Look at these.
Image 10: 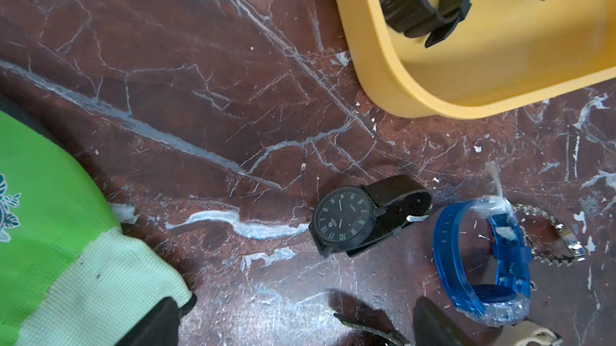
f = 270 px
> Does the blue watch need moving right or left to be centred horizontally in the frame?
left
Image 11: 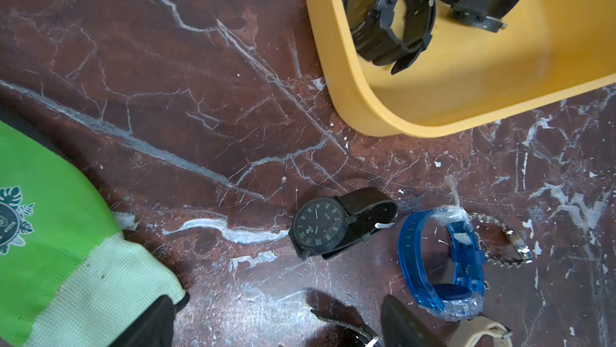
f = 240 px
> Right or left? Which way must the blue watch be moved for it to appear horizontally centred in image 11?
left
